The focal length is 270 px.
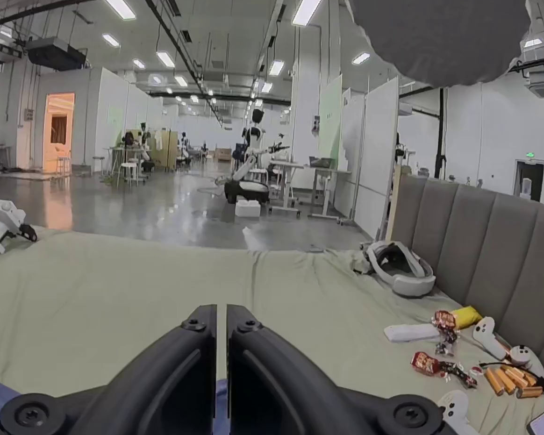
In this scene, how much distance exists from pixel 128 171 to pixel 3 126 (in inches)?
164.14

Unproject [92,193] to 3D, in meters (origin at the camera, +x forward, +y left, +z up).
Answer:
(3.931, 3.137, 0.389)

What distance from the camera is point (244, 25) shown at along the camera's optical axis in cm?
583.1

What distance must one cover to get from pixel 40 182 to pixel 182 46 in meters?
5.400

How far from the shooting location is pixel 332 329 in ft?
1.912

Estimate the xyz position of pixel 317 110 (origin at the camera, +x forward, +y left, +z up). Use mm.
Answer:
(5762, -1108, 2398)

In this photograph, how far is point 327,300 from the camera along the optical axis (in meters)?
0.709

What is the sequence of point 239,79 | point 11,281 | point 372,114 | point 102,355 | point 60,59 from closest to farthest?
1. point 102,355
2. point 11,281
3. point 372,114
4. point 60,59
5. point 239,79

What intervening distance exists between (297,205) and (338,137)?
142.7cm

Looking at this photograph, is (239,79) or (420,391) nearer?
(420,391)

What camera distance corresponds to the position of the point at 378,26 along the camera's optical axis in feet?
2.945

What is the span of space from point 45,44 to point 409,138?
35.943ft

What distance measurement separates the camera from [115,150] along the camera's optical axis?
222.62 inches

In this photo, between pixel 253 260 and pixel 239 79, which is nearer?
pixel 253 260

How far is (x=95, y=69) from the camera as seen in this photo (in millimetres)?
5239

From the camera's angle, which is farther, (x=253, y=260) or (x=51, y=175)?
(x=51, y=175)

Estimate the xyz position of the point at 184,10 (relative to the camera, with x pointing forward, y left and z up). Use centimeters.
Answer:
(530.5, 206.2, 543.8)

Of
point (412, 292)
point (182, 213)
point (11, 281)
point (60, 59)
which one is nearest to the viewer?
point (11, 281)

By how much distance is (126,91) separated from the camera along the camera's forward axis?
6217 millimetres

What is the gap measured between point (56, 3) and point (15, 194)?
3841 mm

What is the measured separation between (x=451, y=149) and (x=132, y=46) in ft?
33.495

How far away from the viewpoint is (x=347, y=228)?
3534 mm

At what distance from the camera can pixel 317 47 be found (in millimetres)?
5482
